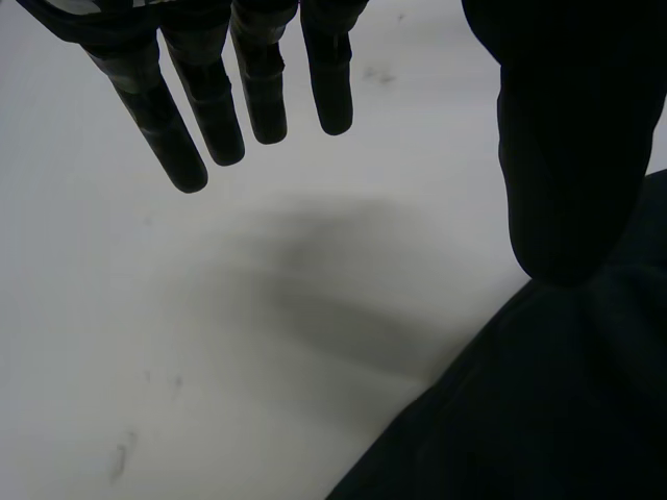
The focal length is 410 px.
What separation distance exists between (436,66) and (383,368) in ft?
0.665

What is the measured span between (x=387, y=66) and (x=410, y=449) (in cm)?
24.7

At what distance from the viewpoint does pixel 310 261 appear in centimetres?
25.3

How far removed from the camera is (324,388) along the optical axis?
8.72 inches

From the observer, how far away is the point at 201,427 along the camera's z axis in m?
0.236

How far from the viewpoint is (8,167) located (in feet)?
1.396

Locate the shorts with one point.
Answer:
(542, 417)

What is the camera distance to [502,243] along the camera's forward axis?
0.720 ft

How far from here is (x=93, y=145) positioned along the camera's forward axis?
37.9 cm

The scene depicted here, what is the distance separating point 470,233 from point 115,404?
0.247 metres

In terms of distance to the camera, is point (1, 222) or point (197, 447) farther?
point (1, 222)

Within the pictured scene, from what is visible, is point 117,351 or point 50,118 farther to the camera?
point 50,118

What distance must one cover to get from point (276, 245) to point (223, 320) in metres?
0.058

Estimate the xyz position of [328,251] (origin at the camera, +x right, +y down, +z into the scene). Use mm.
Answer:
(-3, -1, 251)

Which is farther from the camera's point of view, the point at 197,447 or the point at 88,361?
the point at 88,361

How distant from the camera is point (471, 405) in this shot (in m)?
0.185

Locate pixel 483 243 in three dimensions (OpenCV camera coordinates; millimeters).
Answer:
(81, -6, 222)

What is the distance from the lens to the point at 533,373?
185 mm
